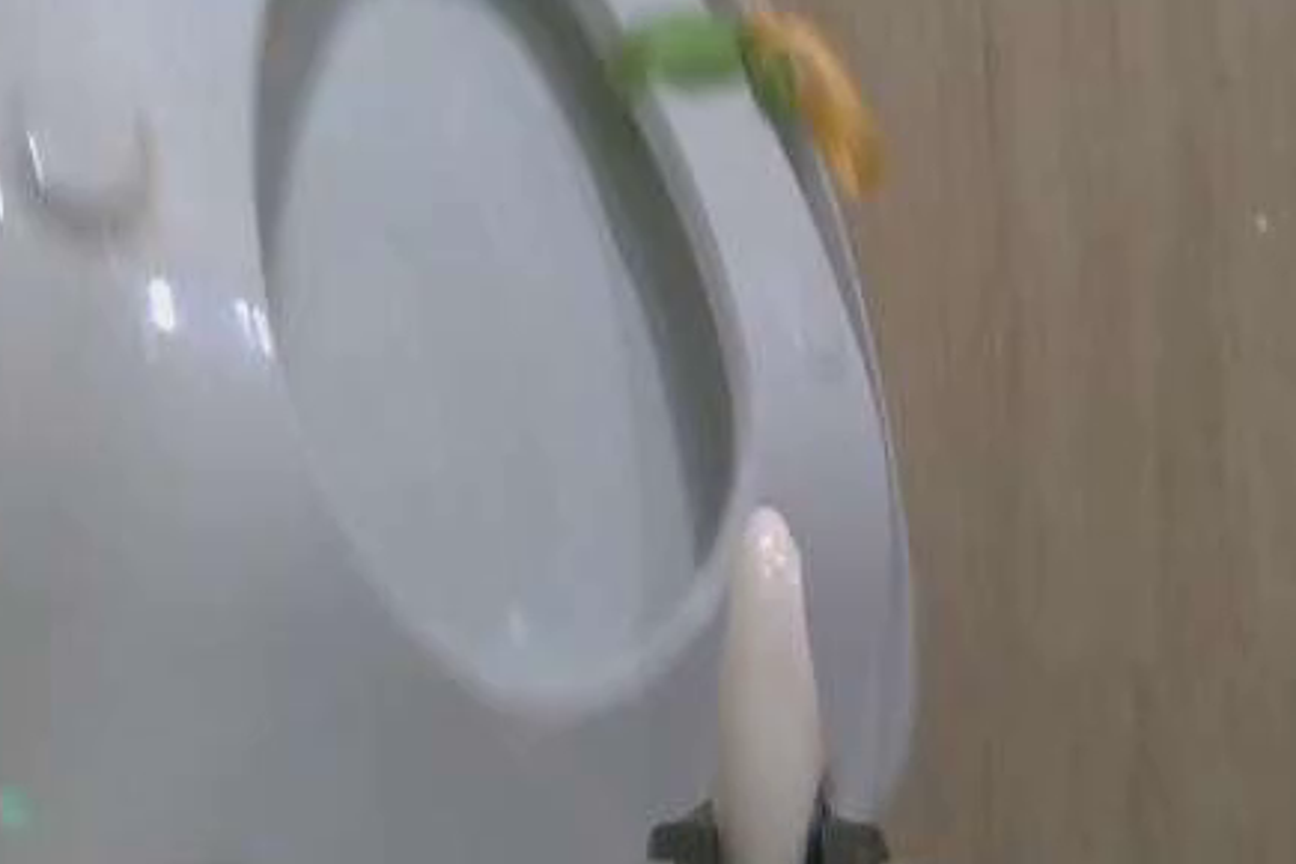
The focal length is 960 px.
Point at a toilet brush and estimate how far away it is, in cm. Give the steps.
Position in the image: (767, 713)
Opposite edges: (719, 735), (820, 735)
Span in pixels = 820 - 719 = 101 px
Real span ≈ 2.0 cm
Depth = focal length * real span / span in pixels = 960 * 2.0 / 101 = 19.0 cm
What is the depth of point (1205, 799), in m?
0.624
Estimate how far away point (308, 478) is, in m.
0.284
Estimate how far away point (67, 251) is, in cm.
24.9
